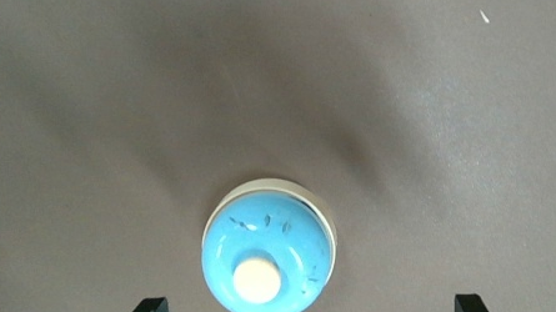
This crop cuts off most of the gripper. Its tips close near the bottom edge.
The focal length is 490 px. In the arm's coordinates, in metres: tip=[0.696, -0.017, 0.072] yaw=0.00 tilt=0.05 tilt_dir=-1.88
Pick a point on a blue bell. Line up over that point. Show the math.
Blue bell: at (269, 253)
Going straight down, the gripper lands at: (319, 250)
Gap right in the image ≈ -0.020 m
Gap up in the image ≈ 0.002 m
Image right, in the arm's axes = (cos(yaw), sin(yaw)) = (cos(0.00), sin(0.00)) = (1.000, 0.000)
Image up, in the arm's axes = (-sin(yaw), cos(yaw)) = (0.000, 1.000)
Move = gap right × image right + gap up × image up = -0.020 × (1.000, 0.000) + 0.002 × (0.000, 1.000) = (-0.020, 0.002) m
Target = tip + move = (0.696, -0.017) + (-0.020, 0.002) = (0.676, -0.015) m
Length of the move = √((-0.020)² + 0.002²) = 0.02010 m
Already lined up (within 0.02 m)? 0.02010 ≥ 0.02, so no
